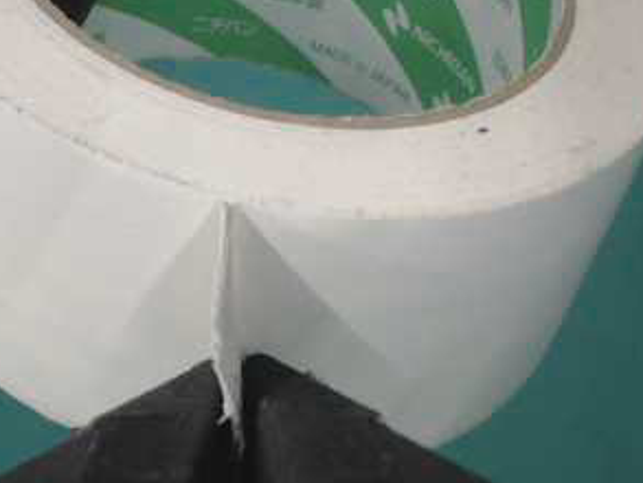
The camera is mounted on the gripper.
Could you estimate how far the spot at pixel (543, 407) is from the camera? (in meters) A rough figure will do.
approximately 0.41 m
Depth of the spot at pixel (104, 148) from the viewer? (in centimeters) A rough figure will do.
approximately 15 cm
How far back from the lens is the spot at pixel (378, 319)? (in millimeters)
approximately 164 mm
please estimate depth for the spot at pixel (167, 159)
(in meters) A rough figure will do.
approximately 0.15 m
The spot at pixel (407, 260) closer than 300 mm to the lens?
yes
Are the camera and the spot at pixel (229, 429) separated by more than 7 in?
no
